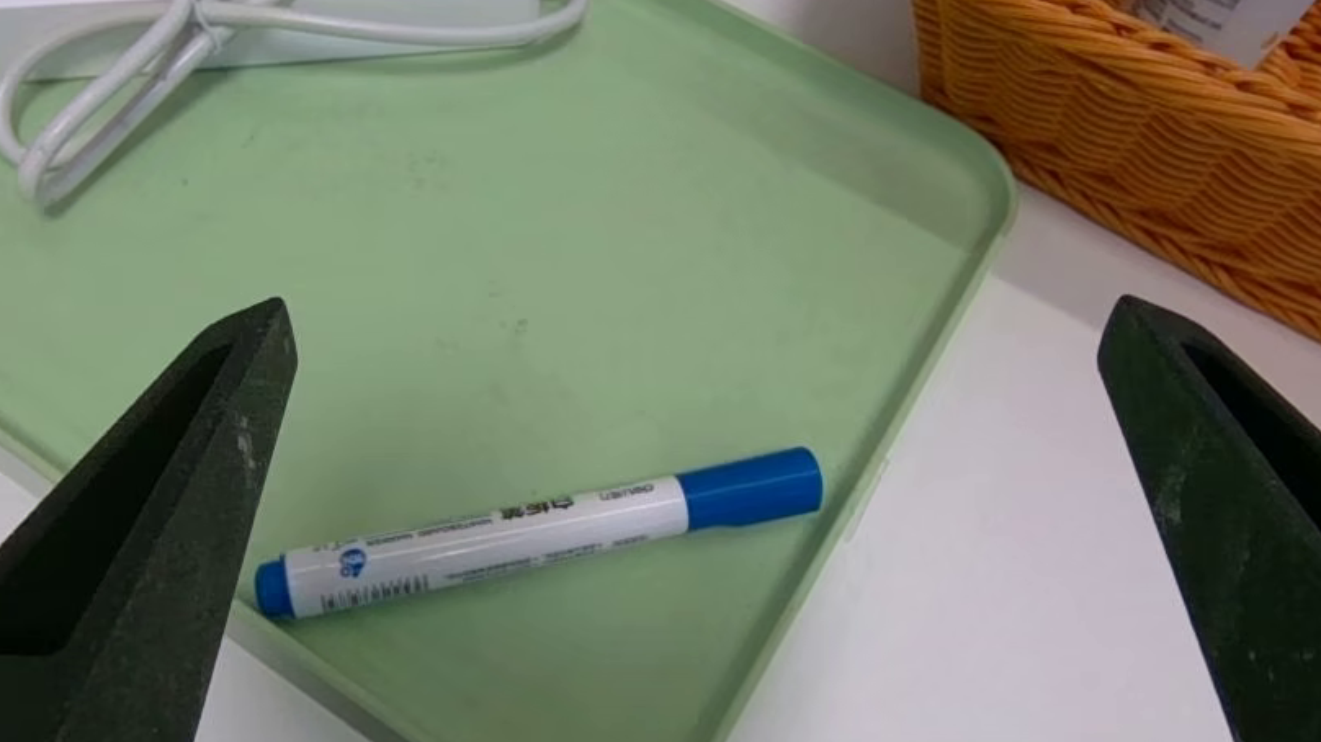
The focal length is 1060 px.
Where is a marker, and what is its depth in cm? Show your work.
Position in the image: (335, 577)
Endpoints: (256, 593), (821, 477)
Apparent size = √((821 − 256)² + (593 − 477)²) = 577 px
Real size ≈ 14.4 cm
Depth = focal length × real size ÷ apparent size = 1060 × 14.4 ÷ 577 = 26.5 cm
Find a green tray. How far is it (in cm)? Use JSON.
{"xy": [618, 242], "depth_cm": 33.4}
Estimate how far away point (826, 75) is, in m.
0.376
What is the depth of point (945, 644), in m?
0.276
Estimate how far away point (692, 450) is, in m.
0.298
